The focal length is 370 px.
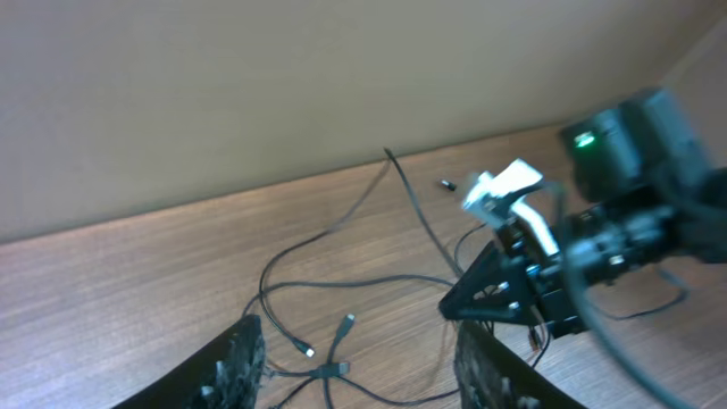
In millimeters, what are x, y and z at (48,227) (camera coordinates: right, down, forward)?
(-403, 28, 465)

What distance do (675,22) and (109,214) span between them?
0.999m

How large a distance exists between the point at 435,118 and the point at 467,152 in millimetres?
114

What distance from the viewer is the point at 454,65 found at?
1.738 ft

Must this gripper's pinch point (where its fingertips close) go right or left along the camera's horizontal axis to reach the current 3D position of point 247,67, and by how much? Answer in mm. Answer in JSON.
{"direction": "left", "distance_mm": 127}

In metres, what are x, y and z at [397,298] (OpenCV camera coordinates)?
(0.045, 0.125, 0.499)

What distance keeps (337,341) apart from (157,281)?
0.776 ft

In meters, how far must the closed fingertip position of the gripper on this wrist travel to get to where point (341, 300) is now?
0.399

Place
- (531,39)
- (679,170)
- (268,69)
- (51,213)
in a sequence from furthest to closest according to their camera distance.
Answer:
(531,39), (51,213), (268,69), (679,170)

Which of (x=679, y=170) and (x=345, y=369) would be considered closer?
(x=679, y=170)

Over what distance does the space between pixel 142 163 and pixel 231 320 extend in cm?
22.1

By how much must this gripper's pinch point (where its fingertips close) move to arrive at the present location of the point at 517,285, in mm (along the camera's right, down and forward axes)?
(124, 31, 199)

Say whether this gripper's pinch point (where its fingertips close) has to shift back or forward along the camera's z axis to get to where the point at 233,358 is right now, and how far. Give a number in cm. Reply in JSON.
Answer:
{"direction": "back", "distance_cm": 2.1}

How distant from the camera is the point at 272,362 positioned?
16.74 inches

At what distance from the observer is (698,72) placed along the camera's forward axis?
2.531ft

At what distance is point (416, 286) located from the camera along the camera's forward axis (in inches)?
20.21

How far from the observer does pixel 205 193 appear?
0.533m

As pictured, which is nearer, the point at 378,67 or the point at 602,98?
the point at 378,67

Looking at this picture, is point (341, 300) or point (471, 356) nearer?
point (471, 356)

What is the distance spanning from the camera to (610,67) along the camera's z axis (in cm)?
70.7

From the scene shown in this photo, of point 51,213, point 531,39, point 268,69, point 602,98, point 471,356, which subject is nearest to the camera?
point 471,356

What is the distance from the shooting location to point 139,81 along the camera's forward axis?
365 mm

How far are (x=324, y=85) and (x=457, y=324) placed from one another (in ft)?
1.170

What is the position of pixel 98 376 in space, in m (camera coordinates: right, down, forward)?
(-0.283, 0.182, 0.388)

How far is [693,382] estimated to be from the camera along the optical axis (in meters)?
0.505

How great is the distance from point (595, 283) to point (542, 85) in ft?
1.646

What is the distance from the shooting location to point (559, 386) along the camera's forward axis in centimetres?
46.8
